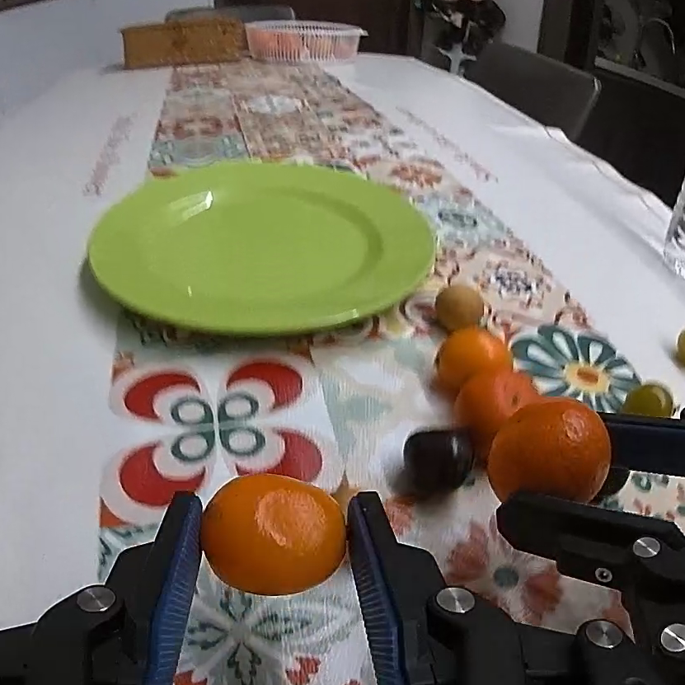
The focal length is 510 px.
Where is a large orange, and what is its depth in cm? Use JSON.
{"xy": [273, 536], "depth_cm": 10.9}
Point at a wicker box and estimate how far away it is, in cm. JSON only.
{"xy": [199, 41], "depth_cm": 87.7}
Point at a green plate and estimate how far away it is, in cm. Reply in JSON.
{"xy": [227, 246], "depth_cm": 31.9}
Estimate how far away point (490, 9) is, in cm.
161.3
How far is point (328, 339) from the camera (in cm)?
26.2
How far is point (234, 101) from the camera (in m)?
0.64
